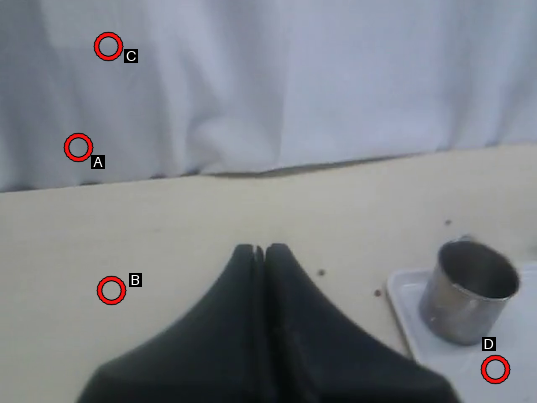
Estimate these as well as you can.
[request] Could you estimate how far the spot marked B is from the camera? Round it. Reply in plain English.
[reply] Estimated at 19 inches.
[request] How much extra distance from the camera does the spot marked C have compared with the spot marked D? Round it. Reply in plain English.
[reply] Just about 4 inches.
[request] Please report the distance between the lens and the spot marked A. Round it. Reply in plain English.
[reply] 24 inches from the camera.
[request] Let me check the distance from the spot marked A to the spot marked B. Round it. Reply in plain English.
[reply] Best guess: 9 inches.
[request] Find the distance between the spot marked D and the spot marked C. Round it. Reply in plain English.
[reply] 23 inches
